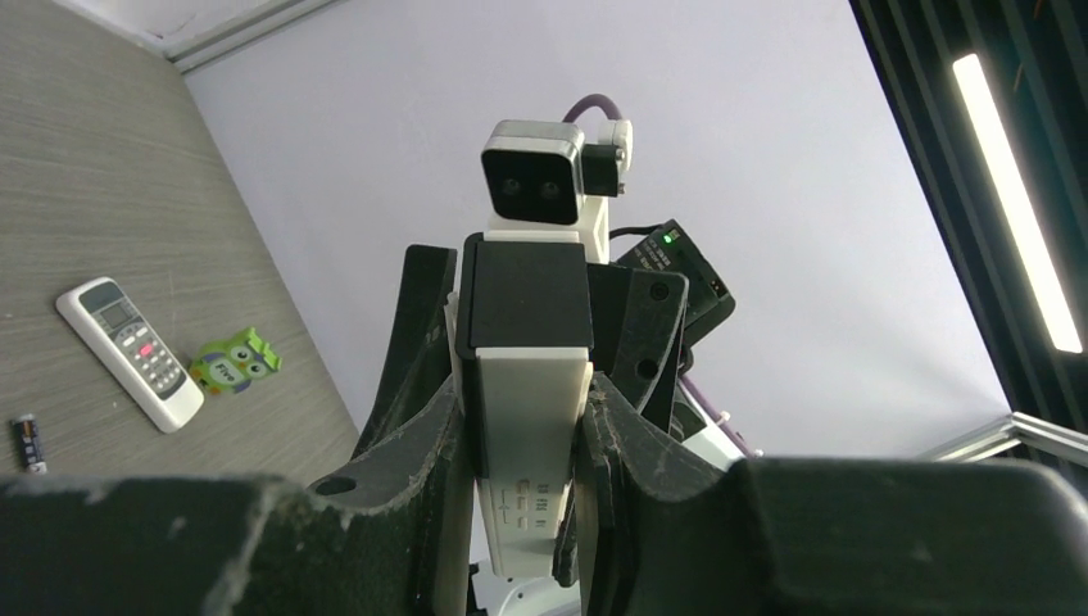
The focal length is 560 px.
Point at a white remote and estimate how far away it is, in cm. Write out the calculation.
Location: (96, 307)
Edge pixels: (79, 287), (190, 418)
Apparent size = sqrt((190 - 79)**2 + (418 - 287)**2) = 172 px
Actual size ~ 13.2 cm
Depth = focal length * actual size / apparent size = 560 * 13.2 / 172 = 43.0 cm
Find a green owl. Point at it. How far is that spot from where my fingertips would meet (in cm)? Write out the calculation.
Where the fingertips would meet: at (531, 378), depth ~ 14.9 cm
Green owl: at (236, 359), depth ~ 52.1 cm
Ahead = object depth - fingertip depth = 52.1 - 14.9 = 37.2 cm
Right of the fingertips ~ -28.7 cm
Down from the fingertips ~ 3.0 cm
Straight-line distance = sqrt(ahead**2 + right**2 + down**2) = sqrt(37.2**2 + (-28.7)**2 + 3.0**2) = 47.1 cm
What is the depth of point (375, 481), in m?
0.072
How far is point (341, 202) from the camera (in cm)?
82.2
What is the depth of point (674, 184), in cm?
83.1
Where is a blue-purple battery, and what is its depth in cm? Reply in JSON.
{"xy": [32, 448], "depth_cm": 34.4}
